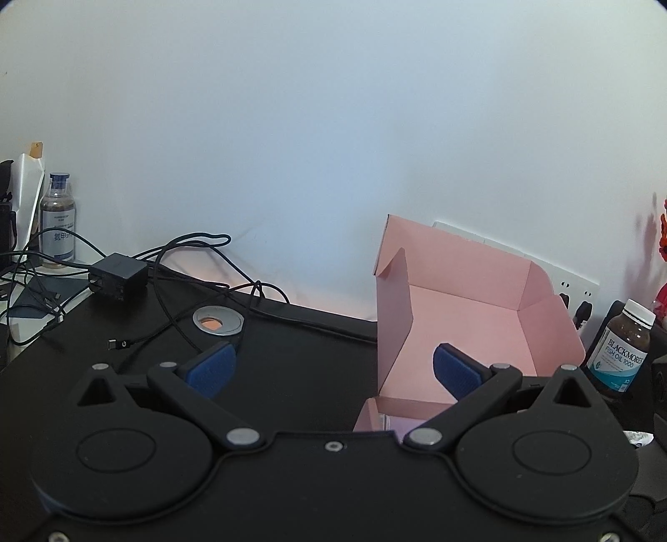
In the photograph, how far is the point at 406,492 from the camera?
4.4 centimetres

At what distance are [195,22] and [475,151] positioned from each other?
44.2cm

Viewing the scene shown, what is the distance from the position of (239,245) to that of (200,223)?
63 mm

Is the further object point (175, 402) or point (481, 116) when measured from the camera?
point (481, 116)

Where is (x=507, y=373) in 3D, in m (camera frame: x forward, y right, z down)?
(0.085, 0.055, 0.032)

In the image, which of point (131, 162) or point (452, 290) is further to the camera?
point (131, 162)

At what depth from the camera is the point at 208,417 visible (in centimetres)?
6.6

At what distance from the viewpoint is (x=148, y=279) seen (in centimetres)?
34.5

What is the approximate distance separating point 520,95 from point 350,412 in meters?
0.488

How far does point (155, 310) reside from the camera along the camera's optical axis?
11.60 inches

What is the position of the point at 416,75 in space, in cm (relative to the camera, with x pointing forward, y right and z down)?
(34.8, 11.1, -26.4)

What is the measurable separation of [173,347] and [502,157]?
479mm

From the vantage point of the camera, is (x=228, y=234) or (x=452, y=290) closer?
(x=452, y=290)

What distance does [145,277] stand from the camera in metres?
0.319

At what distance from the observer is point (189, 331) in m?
0.284

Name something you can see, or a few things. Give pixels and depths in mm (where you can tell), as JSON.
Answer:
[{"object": "white wall", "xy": [292, 125], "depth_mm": 362}, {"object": "black desk", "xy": [300, 358], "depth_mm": 305}, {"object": "fish oil bottle", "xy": [621, 346]}]

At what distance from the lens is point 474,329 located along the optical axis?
254 mm

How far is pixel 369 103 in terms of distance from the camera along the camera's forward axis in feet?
1.178
